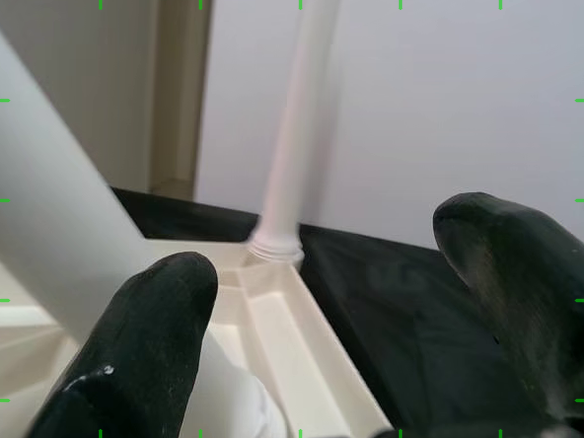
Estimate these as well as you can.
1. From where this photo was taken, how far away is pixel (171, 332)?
Pixel (171, 332) sits about 7.2cm away.
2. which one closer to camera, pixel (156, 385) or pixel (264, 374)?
Going with pixel (156, 385).
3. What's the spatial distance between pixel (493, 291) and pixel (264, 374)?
My estimate is 23.1cm.
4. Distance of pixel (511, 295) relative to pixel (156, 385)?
Straight line: 6.4cm.
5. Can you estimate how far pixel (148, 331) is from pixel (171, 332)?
Close to 0.6cm.
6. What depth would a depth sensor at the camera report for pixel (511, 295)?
Maybe 7.2cm.
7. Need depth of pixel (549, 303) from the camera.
Pixel (549, 303) sits about 6.4cm away.
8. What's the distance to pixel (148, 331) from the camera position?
Close to 6.7cm.
